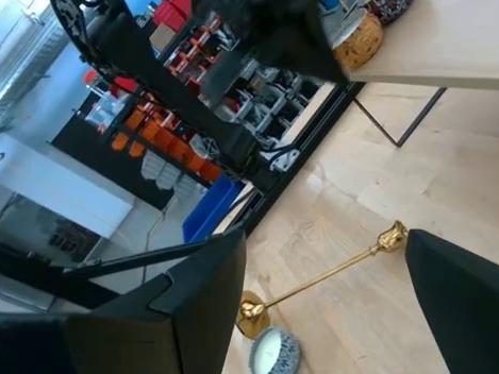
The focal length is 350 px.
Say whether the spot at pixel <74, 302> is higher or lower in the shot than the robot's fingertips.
lower
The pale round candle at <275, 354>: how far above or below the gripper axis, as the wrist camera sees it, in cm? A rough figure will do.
down 26
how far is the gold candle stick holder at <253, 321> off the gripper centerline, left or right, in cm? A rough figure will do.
left 6
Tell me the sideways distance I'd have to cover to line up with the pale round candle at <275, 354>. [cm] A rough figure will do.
left 3
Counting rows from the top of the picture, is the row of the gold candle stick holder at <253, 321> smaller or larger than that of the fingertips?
larger
